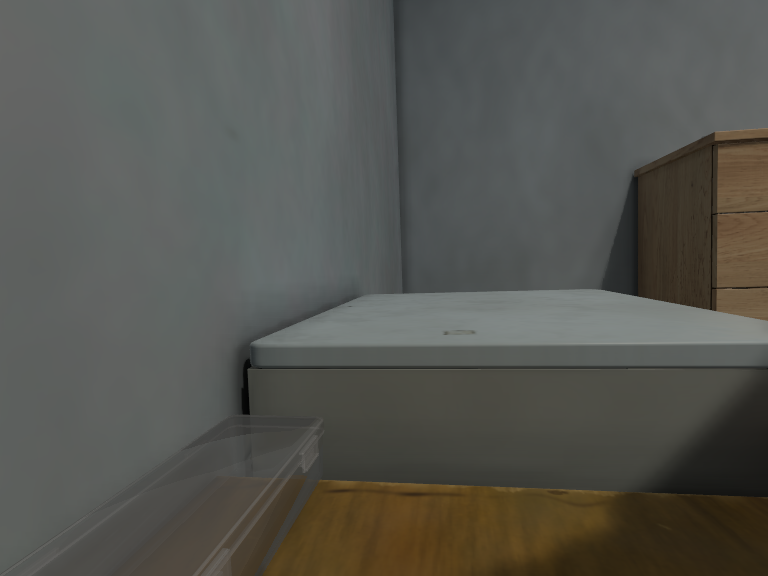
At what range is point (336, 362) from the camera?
302 mm

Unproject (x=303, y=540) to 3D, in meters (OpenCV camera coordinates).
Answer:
(-0.039, 0.123, 0.212)

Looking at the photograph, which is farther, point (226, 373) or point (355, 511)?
point (226, 373)

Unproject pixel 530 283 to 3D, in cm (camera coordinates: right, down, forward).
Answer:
(48.8, -1.5, 144.5)

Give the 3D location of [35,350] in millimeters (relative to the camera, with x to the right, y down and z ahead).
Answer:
(-132, 24, 164)

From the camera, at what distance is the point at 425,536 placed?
21.2 cm

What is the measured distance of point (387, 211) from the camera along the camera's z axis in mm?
1171

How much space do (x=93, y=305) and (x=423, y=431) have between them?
209 mm

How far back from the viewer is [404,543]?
0.679 feet

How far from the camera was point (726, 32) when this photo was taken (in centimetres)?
131.7

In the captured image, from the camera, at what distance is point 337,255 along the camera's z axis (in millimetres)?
622

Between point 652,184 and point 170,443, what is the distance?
143.7 cm

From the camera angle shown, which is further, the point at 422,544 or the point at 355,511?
the point at 355,511

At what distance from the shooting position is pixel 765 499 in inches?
9.17

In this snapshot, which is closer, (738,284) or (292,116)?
(292,116)

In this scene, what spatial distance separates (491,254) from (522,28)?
73.3 centimetres

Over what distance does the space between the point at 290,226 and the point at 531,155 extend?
3.933 ft

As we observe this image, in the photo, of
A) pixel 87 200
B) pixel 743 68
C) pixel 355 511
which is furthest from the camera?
pixel 743 68

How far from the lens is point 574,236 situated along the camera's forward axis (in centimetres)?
141.6

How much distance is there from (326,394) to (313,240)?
0.812ft

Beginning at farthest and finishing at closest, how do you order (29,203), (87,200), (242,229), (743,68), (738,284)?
(743,68) > (738,284) > (242,229) > (87,200) > (29,203)

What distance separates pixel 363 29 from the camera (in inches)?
34.62

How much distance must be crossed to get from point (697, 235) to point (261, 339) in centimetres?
113.8
